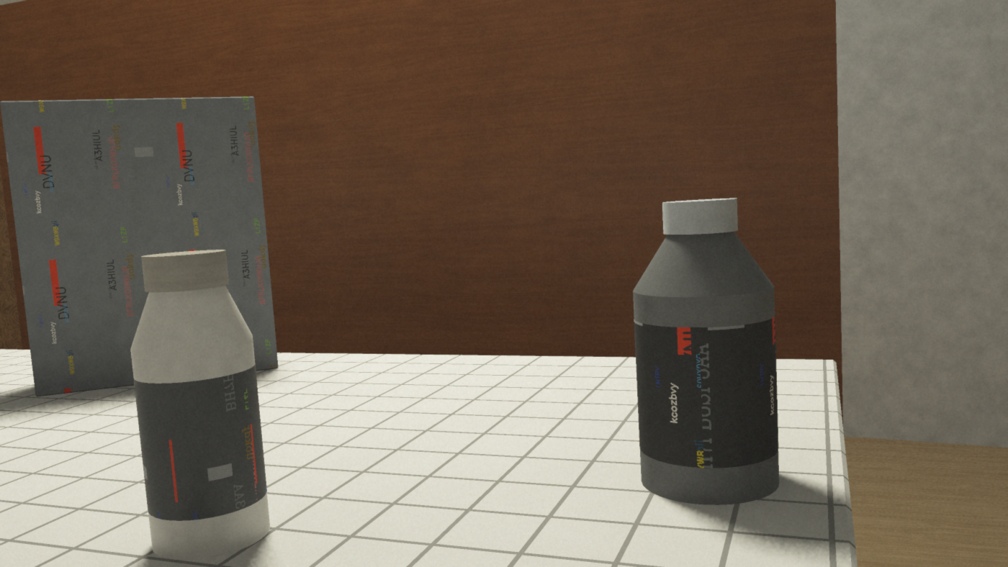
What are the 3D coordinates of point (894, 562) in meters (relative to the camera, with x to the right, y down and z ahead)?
(0.968, 0.692, 2.066)

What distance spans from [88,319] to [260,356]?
4.96 inches

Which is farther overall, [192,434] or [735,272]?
[735,272]

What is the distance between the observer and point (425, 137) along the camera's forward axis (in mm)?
958

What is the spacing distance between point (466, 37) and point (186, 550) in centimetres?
72.8

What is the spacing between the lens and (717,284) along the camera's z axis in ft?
1.054

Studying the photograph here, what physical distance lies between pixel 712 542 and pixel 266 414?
315 mm

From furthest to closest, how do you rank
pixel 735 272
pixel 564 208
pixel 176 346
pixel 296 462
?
pixel 564 208, pixel 296 462, pixel 735 272, pixel 176 346

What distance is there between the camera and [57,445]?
0.474 meters

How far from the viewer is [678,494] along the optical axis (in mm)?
333

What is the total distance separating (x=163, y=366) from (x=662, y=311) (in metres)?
0.188

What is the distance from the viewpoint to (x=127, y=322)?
0.624m

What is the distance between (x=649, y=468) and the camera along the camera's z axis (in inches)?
13.58

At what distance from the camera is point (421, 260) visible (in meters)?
0.979

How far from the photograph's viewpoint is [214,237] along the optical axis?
63.9 cm

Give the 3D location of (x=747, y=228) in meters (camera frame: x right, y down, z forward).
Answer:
(0.247, -0.056, 0.846)

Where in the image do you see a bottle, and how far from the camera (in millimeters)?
(706,362), 322 millimeters

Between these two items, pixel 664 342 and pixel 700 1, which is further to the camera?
pixel 700 1
